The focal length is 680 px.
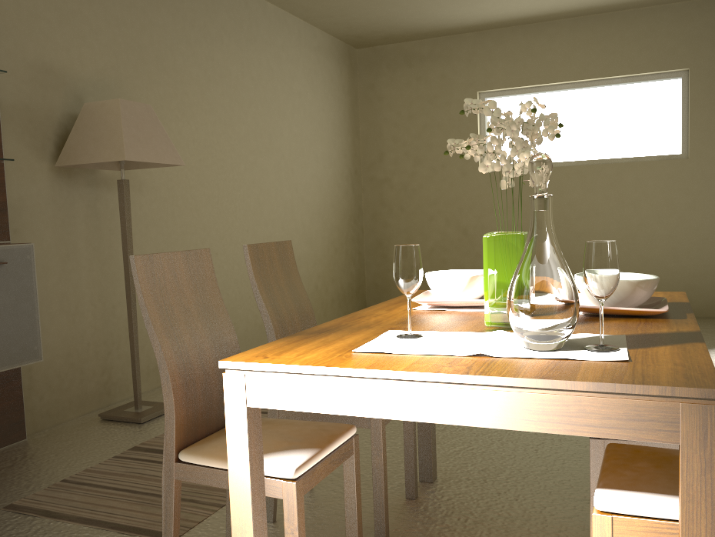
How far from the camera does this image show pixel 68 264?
12.8 feet

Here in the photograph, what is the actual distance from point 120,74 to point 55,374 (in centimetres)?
189

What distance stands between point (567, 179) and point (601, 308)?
5.83 meters

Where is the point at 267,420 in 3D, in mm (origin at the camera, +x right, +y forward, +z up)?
(-279, 2119, -473)

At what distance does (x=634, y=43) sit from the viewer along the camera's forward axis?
662 cm

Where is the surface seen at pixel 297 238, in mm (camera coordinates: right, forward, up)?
(-568, 6422, 278)

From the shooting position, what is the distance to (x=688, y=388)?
1149 millimetres

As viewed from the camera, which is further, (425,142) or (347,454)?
(425,142)

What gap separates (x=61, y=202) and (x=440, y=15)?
4.20 m

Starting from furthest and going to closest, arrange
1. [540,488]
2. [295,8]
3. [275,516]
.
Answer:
[295,8], [540,488], [275,516]

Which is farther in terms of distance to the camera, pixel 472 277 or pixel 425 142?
pixel 425 142

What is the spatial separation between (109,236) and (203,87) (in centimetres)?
151

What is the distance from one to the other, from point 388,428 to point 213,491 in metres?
1.06

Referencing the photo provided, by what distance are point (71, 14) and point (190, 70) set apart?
110 centimetres

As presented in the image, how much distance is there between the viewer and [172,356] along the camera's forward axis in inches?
74.7

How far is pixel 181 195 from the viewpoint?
15.9ft

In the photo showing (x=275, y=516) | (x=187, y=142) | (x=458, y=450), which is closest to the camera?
(x=275, y=516)

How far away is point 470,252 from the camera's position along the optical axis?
24.4 feet

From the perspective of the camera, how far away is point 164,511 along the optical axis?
6.30ft

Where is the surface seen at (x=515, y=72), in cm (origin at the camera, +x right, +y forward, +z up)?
(164, 709, 203)

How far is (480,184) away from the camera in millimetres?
7328

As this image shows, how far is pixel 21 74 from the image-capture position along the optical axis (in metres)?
3.62

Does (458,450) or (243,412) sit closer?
(243,412)
